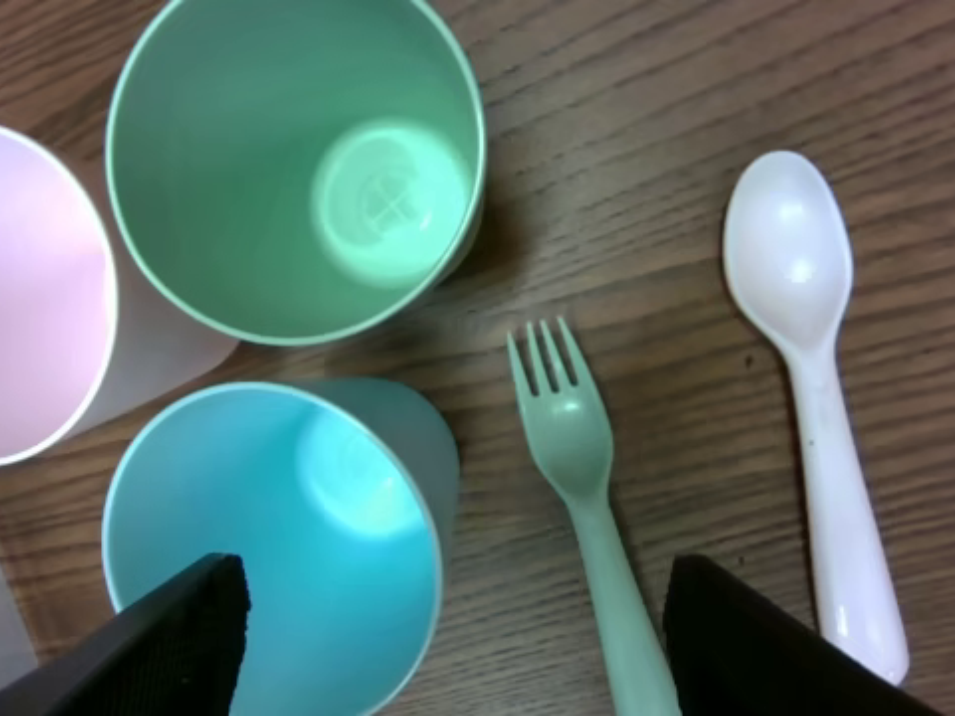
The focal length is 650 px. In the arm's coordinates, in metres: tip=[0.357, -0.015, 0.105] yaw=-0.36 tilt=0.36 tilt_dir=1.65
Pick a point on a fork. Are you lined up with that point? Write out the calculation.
Fork: pixel (564, 414)
Going straight down, the gripper lands at: (503, 426)
Gap right in the picture ≈ 0.019 m
Gap up in the picture ≈ 0.005 m
Picture right, in the arm's axes = (cos(yaw), sin(yaw)) = (cos(-0.36), sin(-0.36)) = (0.936, -0.352)
Picture up, in the arm's axes = (-sin(yaw), cos(yaw)) = (0.352, 0.936)
Move = gap right · picture right + gap up · picture up = 0.019 · (0.936, -0.352) + 0.005 · (0.352, 0.936) = (0.020, -0.002) m
Target = tip + move = (0.357, -0.015) + (0.020, -0.002) = (0.377, -0.017) m
Distance to move = √(0.020² + (-0.002)²) = 0.02010 m
Lined up (within 0.02 m)? 0.02010 ≥ 0.02, so no
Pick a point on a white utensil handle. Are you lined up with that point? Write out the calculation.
White utensil handle: pixel (860, 623)
Going straight down, the gripper lands at: (503, 426)
Gap right in the picture ≈ 0.108 m
Gap up in the picture ≈ -0.053 m
Picture right, in the arm's axes = (cos(yaw), sin(yaw)) = (cos(-0.36), sin(-0.36)) = (0.936, -0.352)
Picture up, in the arm's axes = (-sin(yaw), cos(yaw)) = (0.352, 0.936)
Move = gap right · picture right + gap up · picture up = 0.108 · (0.936, -0.352) + (-0.053) · (0.352, 0.936) = (0.082, -0.088) m
Target = tip + move = (0.357, -0.015) + (0.082, -0.088) = (0.439, -0.103) m
Distance to move = √(0.082² + (-0.088)²) = 0.120 m
Lined up (within 0.02 m)? 0.120 ≥ 0.02, so no
